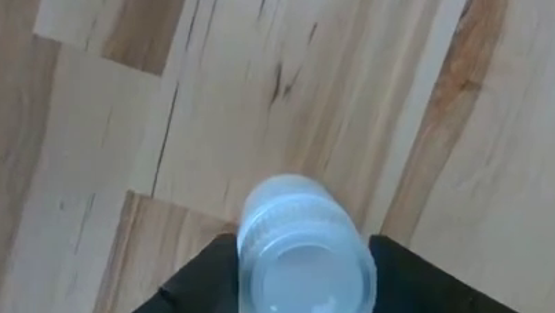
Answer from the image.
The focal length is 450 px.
Check whether the distance from the camera to the point at <130, 202> is below 3 in.
Options: No | Yes
No

How far off is the cap located at <300, 301> from whoever took this picture?
Options: 3.6 in | 7.0 in
3.6 in

Let me check the distance from the point at <409, 105> to the cap located at <300, 301>.
Options: 7.1 in | 3.5 in | 5.0 in
3.5 in

How far is the point at <397, 261> from me, looking through this camera?
Options: 3.5 in | 2.0 in
3.5 in

Quick one: depth of the point at <409, 105>?
Options: 6.1 in | 3.5 in
6.1 in

Give me the direct distance from the point at <397, 261> to the point at <53, 155>.
Options: 1.6 in | 4.8 in | 2.8 in
4.8 in

So how far away from us is the point at <325, 184> in this picture?
Options: 9.9 in | 15.9 in | 3.9 in | 6.2 in
6.2 in

